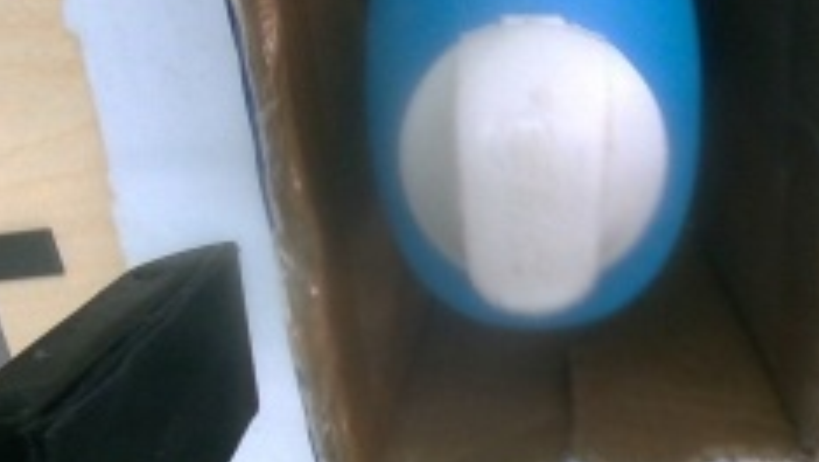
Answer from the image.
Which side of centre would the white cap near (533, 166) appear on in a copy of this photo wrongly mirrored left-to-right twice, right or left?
right
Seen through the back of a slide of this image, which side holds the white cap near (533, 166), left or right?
left
